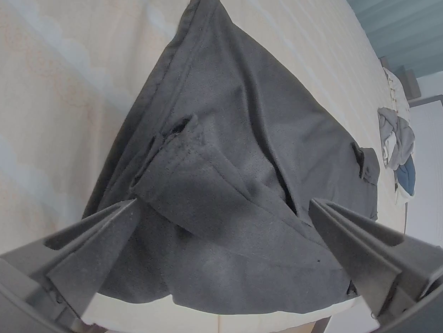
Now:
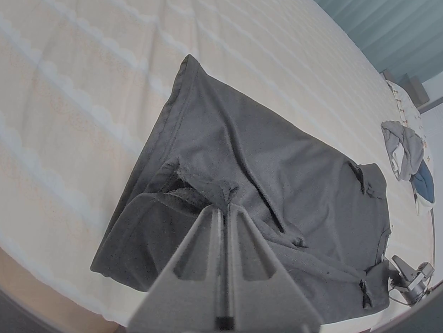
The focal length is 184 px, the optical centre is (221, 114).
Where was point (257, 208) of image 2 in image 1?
[274, 190]
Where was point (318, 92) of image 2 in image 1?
[331, 64]
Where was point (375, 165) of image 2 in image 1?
[372, 150]
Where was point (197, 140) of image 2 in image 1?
[208, 99]
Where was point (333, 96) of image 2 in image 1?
[343, 71]
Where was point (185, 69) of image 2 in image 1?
[198, 4]
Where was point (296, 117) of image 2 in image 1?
[312, 86]
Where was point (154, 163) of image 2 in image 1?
[148, 128]
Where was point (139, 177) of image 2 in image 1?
[126, 148]
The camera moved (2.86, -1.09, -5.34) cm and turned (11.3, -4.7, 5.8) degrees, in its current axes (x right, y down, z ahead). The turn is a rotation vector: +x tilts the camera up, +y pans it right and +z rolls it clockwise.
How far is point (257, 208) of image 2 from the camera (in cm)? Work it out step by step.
In image 1: (274, 190)
Lens distortion: too large to triangulate
Estimated depth ≈ 19.6 cm
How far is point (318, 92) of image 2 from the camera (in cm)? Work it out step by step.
In image 1: (331, 64)
Lens distortion: too large to triangulate
Estimated depth ≈ 40.5 cm
